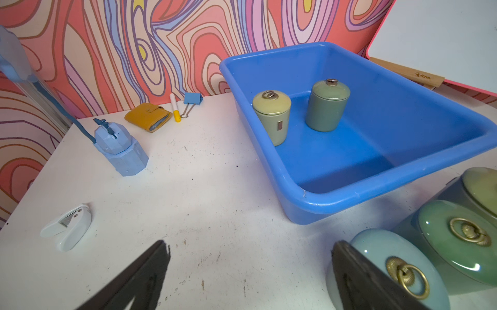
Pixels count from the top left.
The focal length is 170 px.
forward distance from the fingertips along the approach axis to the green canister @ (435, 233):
6.3 cm
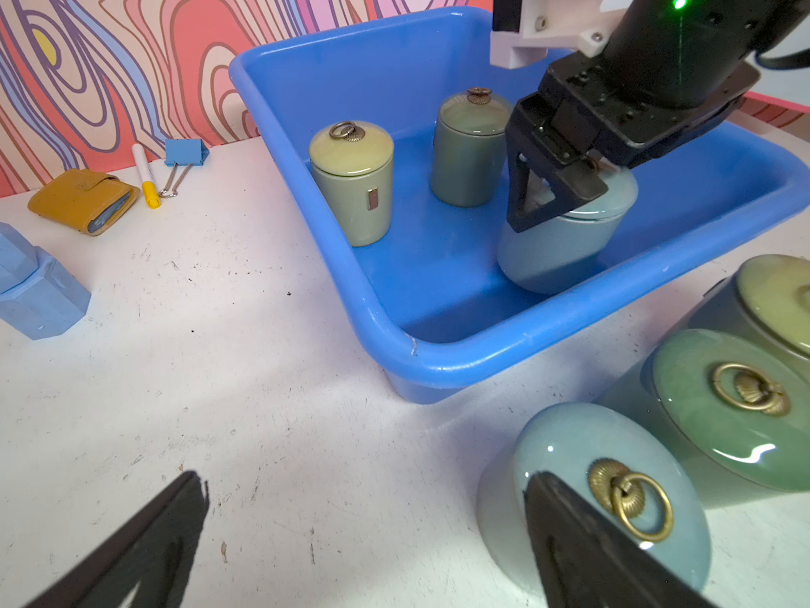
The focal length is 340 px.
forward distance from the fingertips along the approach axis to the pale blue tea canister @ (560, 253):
18.4 cm
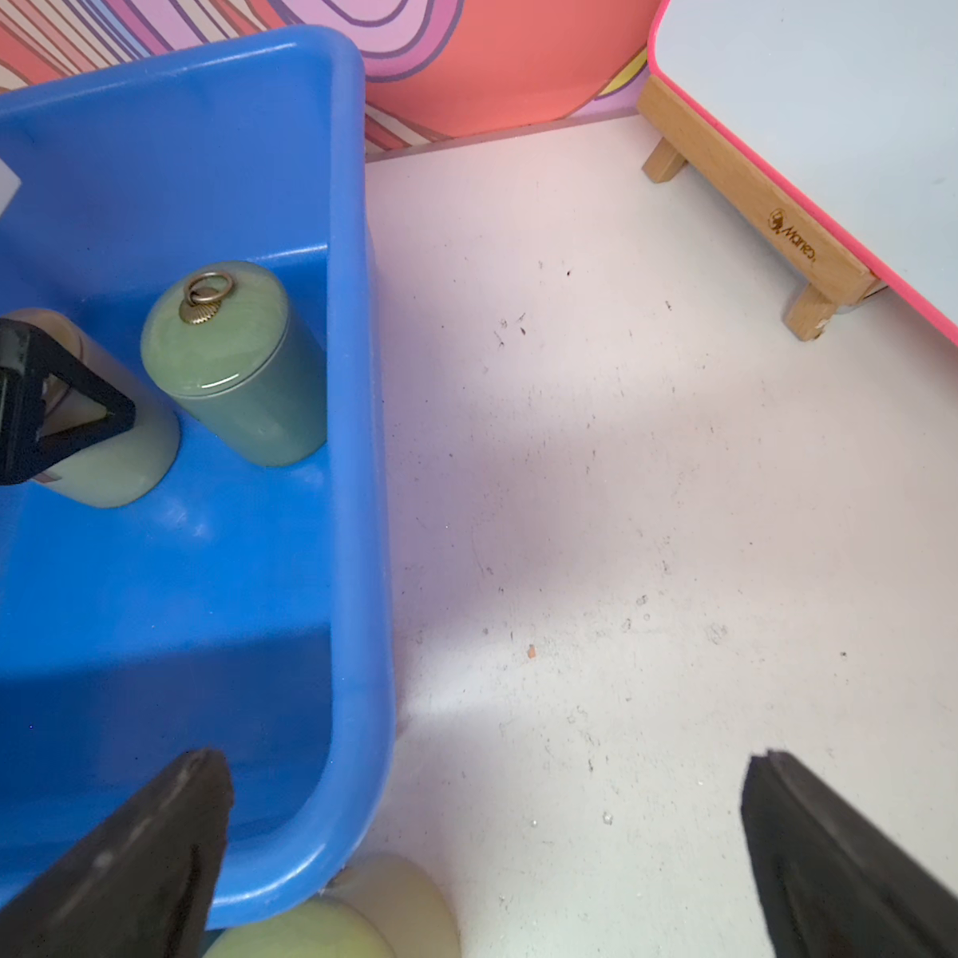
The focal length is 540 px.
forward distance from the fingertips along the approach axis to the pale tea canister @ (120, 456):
23.1 cm
